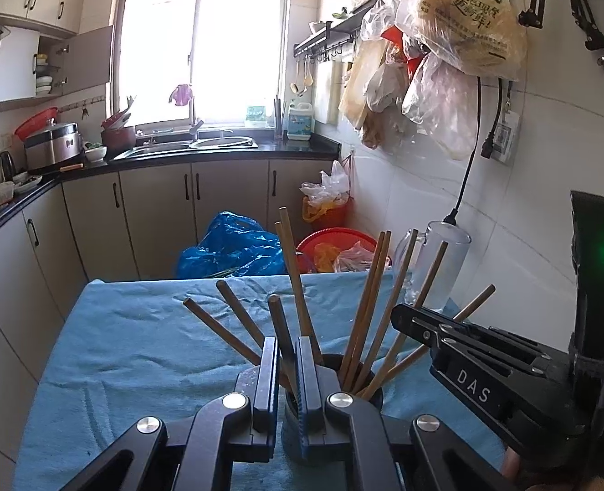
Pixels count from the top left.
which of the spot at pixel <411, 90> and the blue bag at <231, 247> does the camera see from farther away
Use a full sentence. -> Seen from the camera, of the spot at pixel <411, 90> and the blue bag at <231, 247> the further one is the blue bag at <231, 247>.
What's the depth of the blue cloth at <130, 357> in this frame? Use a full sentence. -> Along the camera's viewing axis, the blue cloth at <130, 357> is 304 millimeters out.
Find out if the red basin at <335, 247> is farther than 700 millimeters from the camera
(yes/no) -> yes
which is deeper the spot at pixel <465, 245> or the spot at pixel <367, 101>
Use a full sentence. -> When the spot at pixel <465, 245> and the spot at pixel <367, 101> are compared by camera distance, the farther is the spot at pixel <367, 101>.
